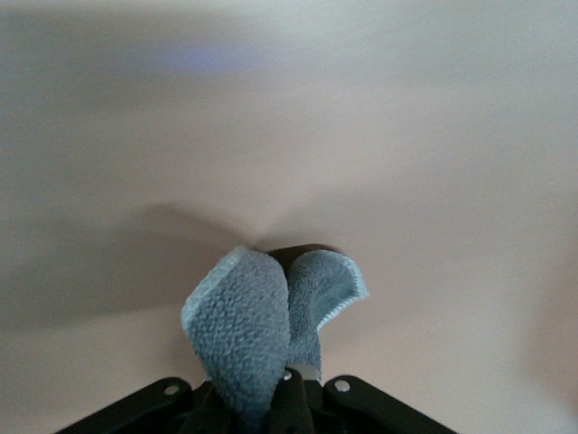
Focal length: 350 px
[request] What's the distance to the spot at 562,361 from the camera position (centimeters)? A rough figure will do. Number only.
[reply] 30
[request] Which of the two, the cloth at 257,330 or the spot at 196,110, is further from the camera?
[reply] spot at 196,110
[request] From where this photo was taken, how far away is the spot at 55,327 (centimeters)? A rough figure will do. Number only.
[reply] 18
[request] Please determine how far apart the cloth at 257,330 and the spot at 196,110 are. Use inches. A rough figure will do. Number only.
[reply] 4
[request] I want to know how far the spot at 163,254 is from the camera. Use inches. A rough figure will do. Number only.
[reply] 7
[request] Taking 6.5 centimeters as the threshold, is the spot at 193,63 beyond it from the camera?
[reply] yes
